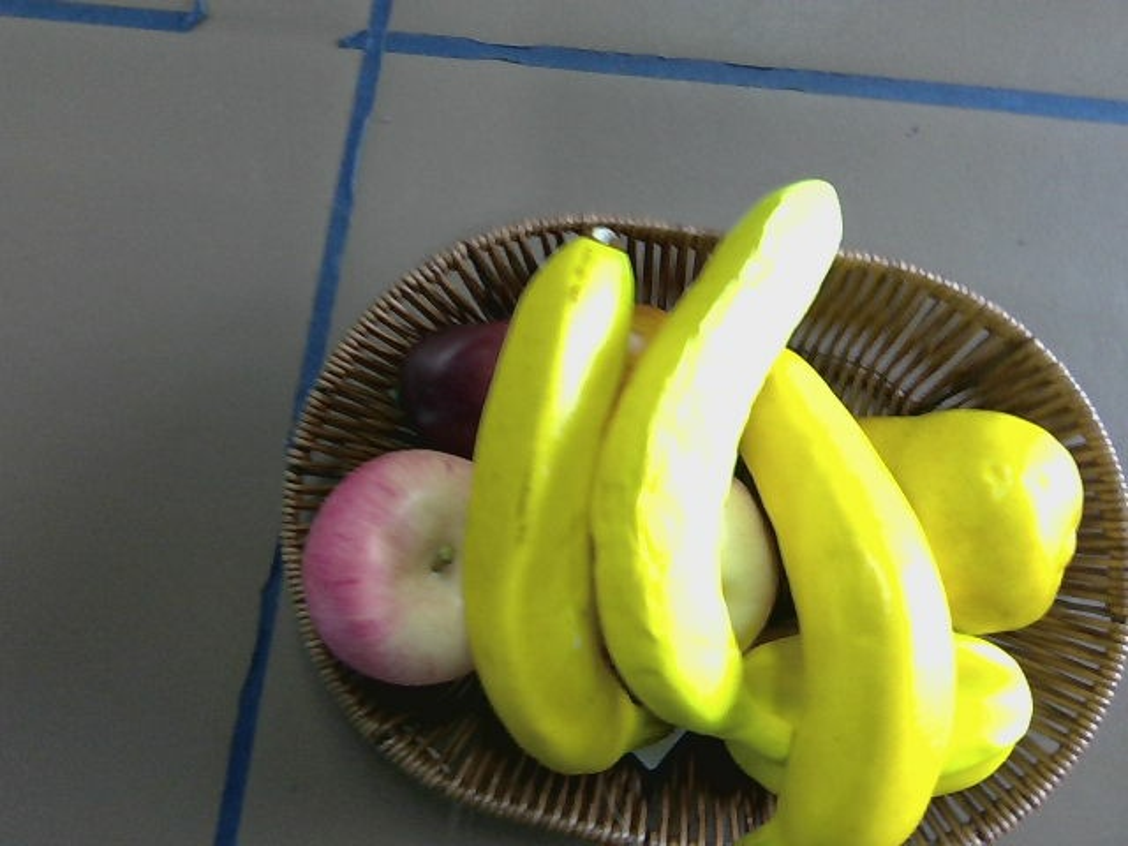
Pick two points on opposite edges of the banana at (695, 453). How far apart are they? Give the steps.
Real size ≈ 16.3 cm
Edges: (640, 699), (750, 210)
Size in the image = √((750 − 640)² + (699 − 210)²) = 501 px
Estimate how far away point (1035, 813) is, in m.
0.322
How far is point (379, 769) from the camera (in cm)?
35.3
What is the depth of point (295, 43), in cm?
38.1
